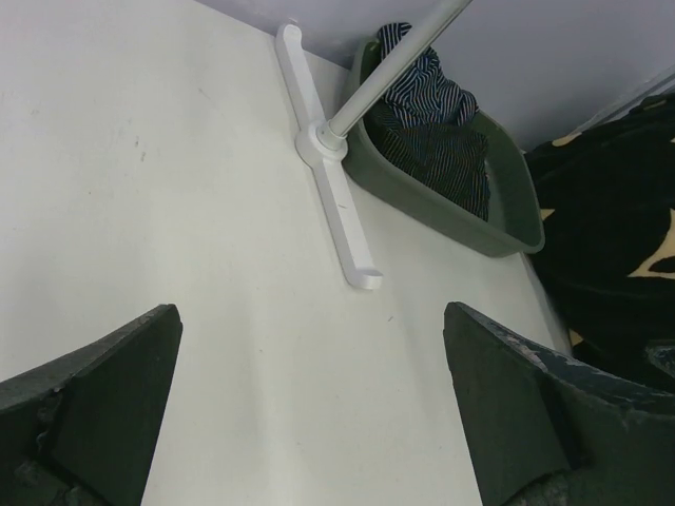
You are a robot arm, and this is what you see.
**Ranking the point at 435,433 and the point at 504,323 by distance from the camera, which comes out farther?
Options: the point at 435,433 | the point at 504,323**
the point at 504,323

**Find the real distance, not the image one, between the point at 277,229 and the point at 207,101.
Options: 16 cm | 24 cm | 10 cm | 36 cm**
16 cm

**Is it the point at 370,130 or the point at 207,101 that's closer to the camera?
Options: the point at 207,101 | the point at 370,130**
the point at 207,101

**Distance from the point at 504,323 to the point at 192,367?
Options: 9 cm | 4 cm | 44 cm | 20 cm**
44 cm

**For this image, determine the depth of the point at 277,229.
Options: 12 cm | 46 cm | 6 cm | 23 cm**
46 cm

**Which object lies further away from the lens, the point at 639,112 or the point at 192,367?
Options: the point at 639,112 | the point at 192,367**
the point at 639,112

